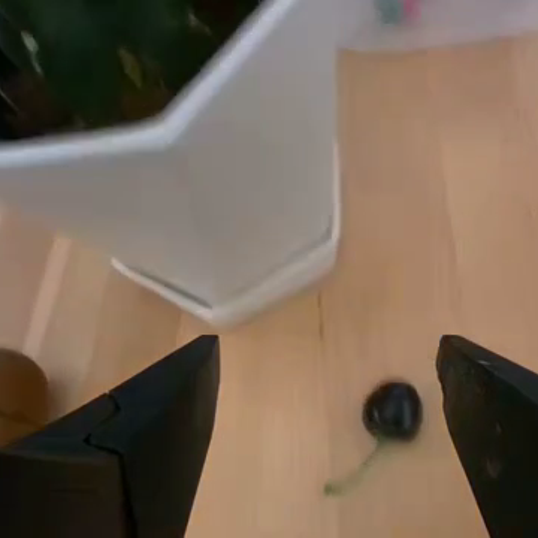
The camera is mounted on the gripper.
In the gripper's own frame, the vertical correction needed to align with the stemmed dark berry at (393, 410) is 6.1 centimeters down.
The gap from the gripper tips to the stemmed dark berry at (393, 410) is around 9.4 centimeters.
